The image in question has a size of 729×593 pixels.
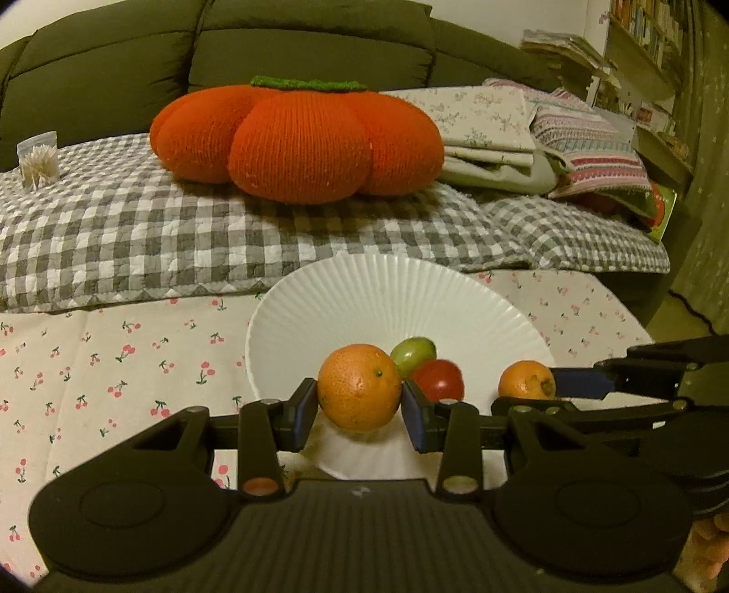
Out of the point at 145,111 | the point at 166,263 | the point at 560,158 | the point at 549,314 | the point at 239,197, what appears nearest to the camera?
the point at 166,263

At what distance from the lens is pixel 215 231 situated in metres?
0.277

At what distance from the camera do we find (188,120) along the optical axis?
253 millimetres

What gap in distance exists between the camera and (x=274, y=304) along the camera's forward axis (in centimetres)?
22.5

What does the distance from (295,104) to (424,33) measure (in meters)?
0.675

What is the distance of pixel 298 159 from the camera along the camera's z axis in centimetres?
26.0

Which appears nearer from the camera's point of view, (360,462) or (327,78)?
(360,462)

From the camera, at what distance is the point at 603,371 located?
0.496 ft

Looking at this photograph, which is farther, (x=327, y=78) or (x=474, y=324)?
(x=327, y=78)

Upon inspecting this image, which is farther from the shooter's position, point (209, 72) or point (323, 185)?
point (209, 72)

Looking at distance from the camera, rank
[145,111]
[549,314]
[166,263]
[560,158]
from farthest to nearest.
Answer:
1. [145,111]
2. [560,158]
3. [549,314]
4. [166,263]

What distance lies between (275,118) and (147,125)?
1.813 ft

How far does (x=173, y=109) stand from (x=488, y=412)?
42.3cm

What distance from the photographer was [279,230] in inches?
11.76

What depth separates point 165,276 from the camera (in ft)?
0.832

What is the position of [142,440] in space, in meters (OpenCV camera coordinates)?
(-0.056, 0.034, 0.070)

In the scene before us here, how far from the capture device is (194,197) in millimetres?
291

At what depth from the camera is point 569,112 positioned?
0.532 meters

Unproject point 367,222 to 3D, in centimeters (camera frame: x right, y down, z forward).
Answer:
(0.8, -8.5, 33.7)

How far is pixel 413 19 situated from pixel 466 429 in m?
0.954

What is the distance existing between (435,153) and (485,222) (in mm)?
120

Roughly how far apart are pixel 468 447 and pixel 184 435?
73 mm

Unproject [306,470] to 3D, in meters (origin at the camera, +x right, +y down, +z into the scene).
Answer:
(-0.030, 0.090, 0.172)
